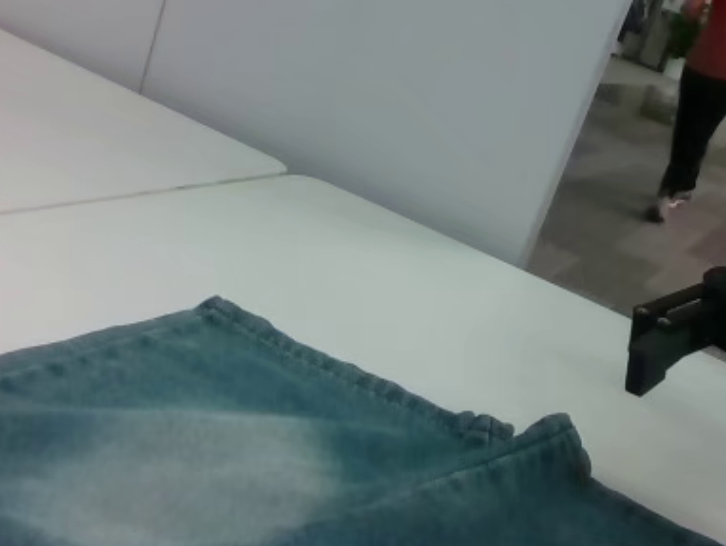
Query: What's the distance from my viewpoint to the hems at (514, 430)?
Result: Close to 59.2 cm.
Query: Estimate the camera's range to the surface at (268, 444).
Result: 49.9 cm, roughly.
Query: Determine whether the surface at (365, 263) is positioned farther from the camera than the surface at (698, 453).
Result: Yes.
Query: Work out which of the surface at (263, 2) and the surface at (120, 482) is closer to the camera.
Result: Should be the surface at (120, 482).
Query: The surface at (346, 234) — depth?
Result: The depth is 85.2 cm.
